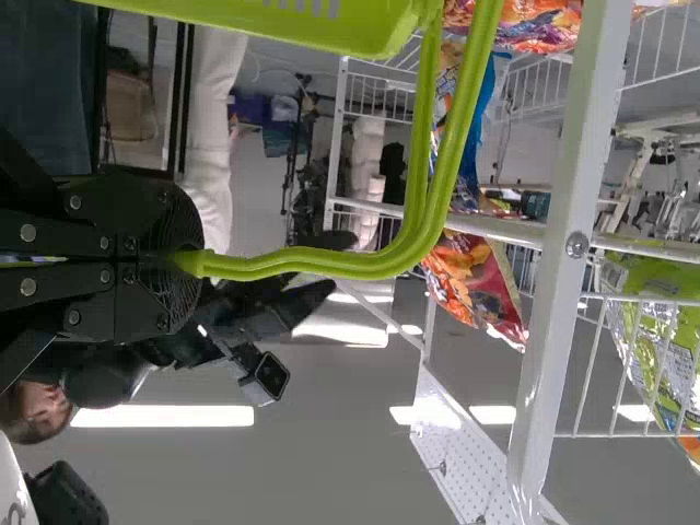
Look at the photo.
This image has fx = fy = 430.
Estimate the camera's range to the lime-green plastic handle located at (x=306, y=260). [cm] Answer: 16.2 cm
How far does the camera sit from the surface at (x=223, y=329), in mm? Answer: 381 mm
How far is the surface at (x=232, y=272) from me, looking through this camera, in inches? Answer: 6.5 in
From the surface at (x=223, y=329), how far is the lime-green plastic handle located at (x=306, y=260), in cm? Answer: 24.7 cm
